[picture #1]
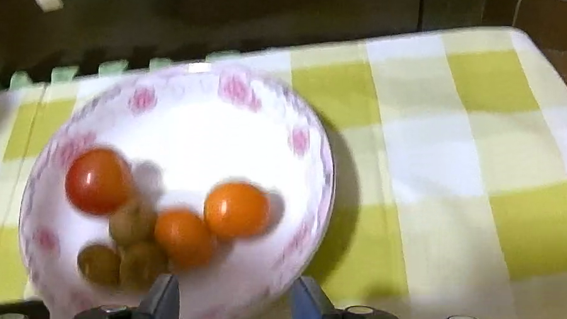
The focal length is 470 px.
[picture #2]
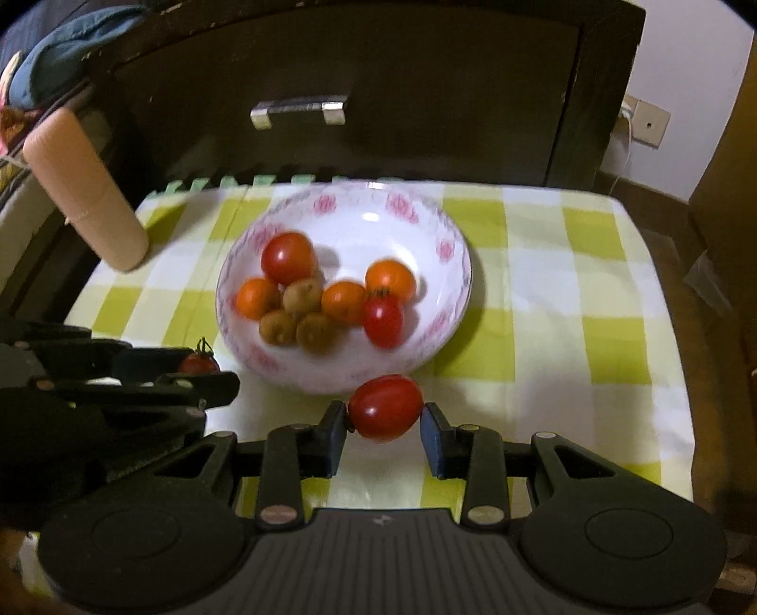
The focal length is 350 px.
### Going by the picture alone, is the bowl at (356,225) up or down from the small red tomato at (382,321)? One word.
up

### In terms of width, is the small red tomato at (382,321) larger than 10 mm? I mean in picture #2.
yes

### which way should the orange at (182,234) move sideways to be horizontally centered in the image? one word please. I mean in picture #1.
right

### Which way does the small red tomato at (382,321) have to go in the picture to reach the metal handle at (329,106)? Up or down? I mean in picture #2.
up

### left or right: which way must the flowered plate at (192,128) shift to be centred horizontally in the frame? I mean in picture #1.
right

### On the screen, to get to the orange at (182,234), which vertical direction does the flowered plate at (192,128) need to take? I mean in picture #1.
down

